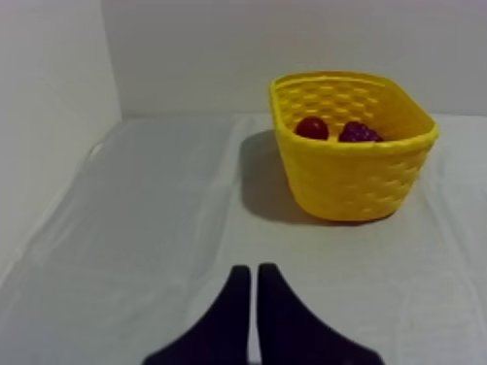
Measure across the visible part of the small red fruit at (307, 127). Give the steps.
Real size ≈ 4.8 cm
Opposite edges: (296, 126), (328, 129)
Size in the image = √((328 − 296)² + (129 − 126)²) = 32 px
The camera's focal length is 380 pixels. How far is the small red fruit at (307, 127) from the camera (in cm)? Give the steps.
Depth = focal length × real size ÷ size in the image = 380 × 4.8 ÷ 32 = 57.0 cm
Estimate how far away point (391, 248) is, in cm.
37.6
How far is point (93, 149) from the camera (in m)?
0.635
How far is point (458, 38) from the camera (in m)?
0.576
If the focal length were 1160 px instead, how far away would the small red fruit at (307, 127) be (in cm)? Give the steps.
Depth = focal length × real size ÷ size in the image = 1160 × 4.8 ÷ 32 = 174.0 cm
